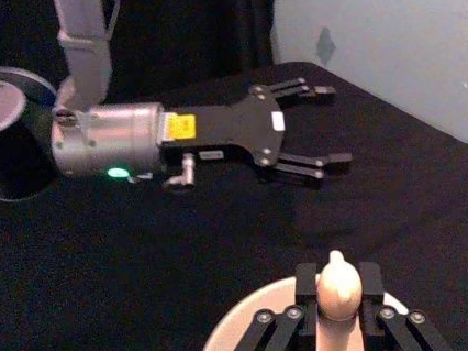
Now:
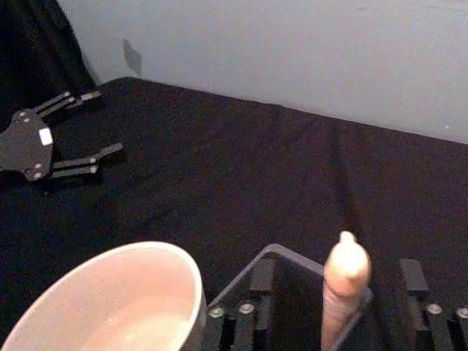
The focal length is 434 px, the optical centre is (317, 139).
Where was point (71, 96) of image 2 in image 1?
[305, 84]
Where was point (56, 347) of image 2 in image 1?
out of view
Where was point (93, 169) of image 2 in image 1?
[319, 175]
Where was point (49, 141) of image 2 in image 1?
[281, 127]
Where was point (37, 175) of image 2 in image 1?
[265, 161]
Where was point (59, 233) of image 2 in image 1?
[232, 208]
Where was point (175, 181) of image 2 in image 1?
[357, 197]
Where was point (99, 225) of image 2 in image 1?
[273, 215]
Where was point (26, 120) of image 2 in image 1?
[262, 97]
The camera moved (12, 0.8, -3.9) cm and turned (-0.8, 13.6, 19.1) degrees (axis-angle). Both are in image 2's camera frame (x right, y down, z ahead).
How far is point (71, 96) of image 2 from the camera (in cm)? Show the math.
In image 1: (305, 84)
Lens distortion: small
With the camera's turn undone = (305, 84) rotated by (0.8, -13.6, -19.1) degrees = (182, 100)
Shift in x = 182 - 71 = 111 px
Pixels from centre = 182 - 317 = -135 px
Depth = (focal length * move right - pixels from centre * move ahead) / shift = (434 * 12 - (-135) * (-3.9)) / 111 = (5208 - 526.5) / 111 = 4681.5 / 111 = 42.2 cm
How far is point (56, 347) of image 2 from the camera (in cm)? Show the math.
In image 1: out of view, so can't triangulate
Depth ~ 29.6 cm
